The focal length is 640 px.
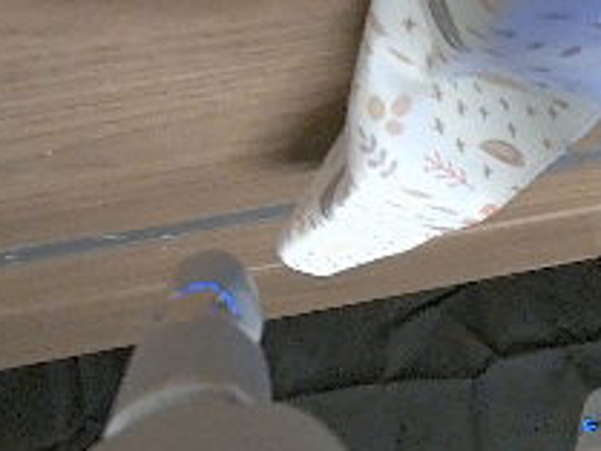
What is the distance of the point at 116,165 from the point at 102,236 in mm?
84

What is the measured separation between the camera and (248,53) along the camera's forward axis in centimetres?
21.9

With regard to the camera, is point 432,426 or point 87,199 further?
point 432,426

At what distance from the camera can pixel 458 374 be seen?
2.140 ft

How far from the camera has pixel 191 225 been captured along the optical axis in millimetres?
356

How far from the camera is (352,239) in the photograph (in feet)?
0.778

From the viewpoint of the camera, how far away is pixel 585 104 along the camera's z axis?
14.3 centimetres

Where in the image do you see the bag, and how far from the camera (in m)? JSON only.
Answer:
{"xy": [533, 15], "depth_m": 0.115}

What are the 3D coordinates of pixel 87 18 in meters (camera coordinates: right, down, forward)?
(-0.052, -0.049, 0.203)

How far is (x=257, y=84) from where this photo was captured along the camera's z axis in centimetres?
23.6

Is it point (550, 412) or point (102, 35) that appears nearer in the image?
point (102, 35)

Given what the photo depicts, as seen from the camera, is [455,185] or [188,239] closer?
[455,185]

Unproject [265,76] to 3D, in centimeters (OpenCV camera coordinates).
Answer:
(-0.8, -4.4, 23.2)

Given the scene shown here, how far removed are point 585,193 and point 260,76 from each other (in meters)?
0.242

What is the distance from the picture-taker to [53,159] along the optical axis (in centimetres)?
27.6

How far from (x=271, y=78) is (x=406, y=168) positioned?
0.210ft

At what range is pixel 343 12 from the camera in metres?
0.203

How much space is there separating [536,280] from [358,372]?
21.2 cm
